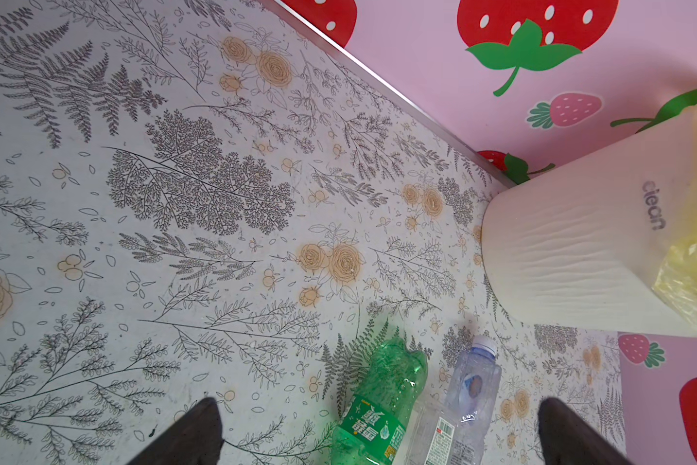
Relative to where the gripper currently aims, the white label at pixel (x=436, y=460) lies 57 millimeters to the right and 252 millimeters down.
Moving straight along its axis, the tool tip reaches the level of the white label at pixel (x=436, y=460) after 133 millimeters.
In this image, the white cap sits on the gripper's right.
The TCP must translate sideways to align with the green-white label at pixel (x=368, y=421), by 11 millimeters to the left.
The axial distance from the jaws to the white cap is 263 millimeters.
